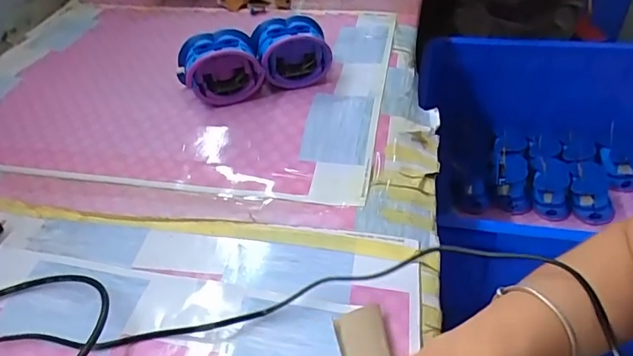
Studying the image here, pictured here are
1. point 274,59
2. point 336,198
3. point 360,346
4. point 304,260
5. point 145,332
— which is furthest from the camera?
point 274,59

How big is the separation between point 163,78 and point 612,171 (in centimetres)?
81.2

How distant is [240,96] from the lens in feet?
1.825

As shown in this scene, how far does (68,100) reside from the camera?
0.601 m

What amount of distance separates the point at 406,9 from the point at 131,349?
24.55 inches

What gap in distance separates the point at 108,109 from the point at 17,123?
0.106 m

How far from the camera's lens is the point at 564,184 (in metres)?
0.866

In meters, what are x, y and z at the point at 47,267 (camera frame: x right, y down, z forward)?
(-0.235, 0.078, 0.430)

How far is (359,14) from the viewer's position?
73.7 centimetres

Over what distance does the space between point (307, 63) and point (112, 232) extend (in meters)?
0.293

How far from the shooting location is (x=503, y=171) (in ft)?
3.006

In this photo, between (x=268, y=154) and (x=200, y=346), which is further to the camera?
(x=268, y=154)

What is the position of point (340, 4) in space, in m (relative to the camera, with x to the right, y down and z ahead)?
(0.038, -0.276, 0.781)

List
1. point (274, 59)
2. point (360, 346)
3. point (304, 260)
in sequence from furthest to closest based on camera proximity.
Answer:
point (274, 59), point (304, 260), point (360, 346)

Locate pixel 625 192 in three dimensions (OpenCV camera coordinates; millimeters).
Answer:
(585, 27, 933)

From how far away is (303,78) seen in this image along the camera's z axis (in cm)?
58.8

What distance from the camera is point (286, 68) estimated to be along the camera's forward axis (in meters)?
0.577

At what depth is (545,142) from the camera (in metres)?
0.933

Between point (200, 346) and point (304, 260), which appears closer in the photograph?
point (200, 346)

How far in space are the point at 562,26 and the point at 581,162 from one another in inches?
13.72

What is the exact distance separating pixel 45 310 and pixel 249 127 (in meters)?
0.256

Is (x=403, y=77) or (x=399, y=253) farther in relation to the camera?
(x=403, y=77)

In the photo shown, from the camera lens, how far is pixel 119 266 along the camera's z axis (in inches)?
16.86
